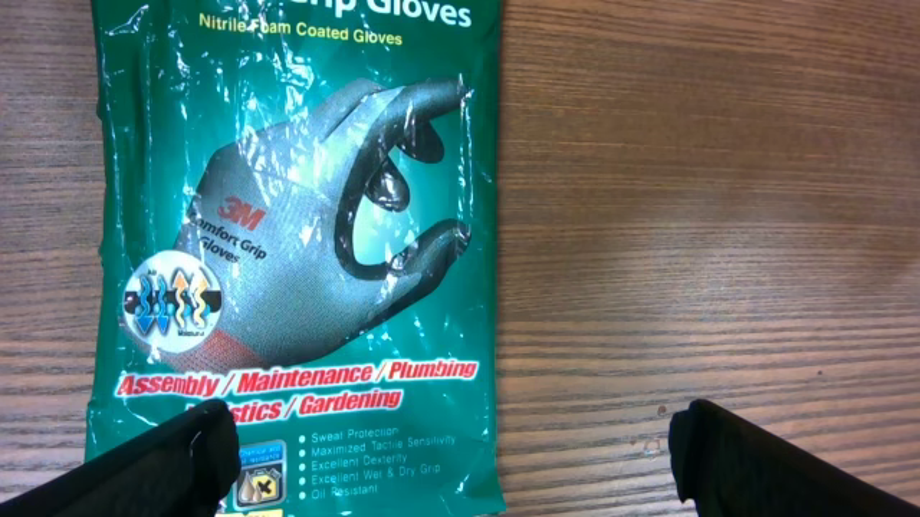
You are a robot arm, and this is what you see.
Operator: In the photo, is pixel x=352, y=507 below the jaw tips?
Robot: yes
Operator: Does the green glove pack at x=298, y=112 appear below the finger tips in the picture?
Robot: no
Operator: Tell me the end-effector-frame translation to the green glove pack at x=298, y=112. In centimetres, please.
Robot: left 5.3, up 4.8, forward 8.8
